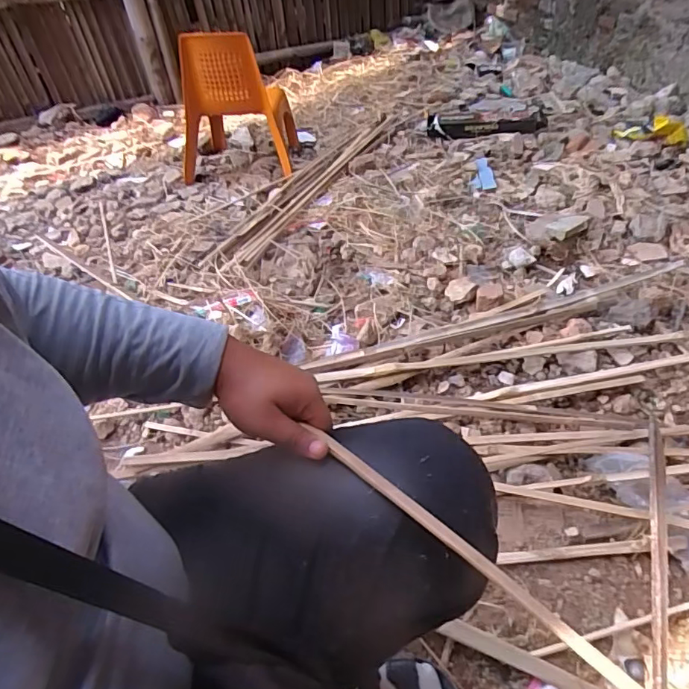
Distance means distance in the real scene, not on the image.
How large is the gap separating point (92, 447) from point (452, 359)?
0.768 metres

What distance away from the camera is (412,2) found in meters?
2.480

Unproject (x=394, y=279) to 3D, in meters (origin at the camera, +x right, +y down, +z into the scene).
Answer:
(0.117, -0.151, 1.190)

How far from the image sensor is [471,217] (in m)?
1.399

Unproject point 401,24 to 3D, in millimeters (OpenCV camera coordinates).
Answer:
(271, -1519, 2440)

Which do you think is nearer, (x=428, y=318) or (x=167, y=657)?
(x=167, y=657)

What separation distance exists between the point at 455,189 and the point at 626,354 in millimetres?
735

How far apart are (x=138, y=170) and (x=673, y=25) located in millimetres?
1891

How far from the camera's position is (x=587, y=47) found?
6.551 ft

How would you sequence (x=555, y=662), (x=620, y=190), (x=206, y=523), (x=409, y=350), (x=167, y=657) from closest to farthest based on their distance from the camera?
(x=167, y=657) → (x=206, y=523) → (x=555, y=662) → (x=409, y=350) → (x=620, y=190)

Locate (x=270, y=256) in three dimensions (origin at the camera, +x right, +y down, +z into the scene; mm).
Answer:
(-189, -223, 1304)

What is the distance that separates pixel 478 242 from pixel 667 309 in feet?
1.458

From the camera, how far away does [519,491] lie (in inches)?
31.42

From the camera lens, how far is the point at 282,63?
2.186m

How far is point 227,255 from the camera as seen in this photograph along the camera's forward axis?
127.2cm

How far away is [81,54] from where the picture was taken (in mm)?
1952

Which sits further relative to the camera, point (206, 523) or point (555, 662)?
point (555, 662)

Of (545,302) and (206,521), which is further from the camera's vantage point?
(545,302)

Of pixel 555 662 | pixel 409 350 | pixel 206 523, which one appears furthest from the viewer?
pixel 409 350

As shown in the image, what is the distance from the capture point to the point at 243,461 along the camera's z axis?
49.7cm

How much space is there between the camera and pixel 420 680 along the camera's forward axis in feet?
2.122

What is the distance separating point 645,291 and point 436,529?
3.174 feet

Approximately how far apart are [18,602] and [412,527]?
0.269 metres
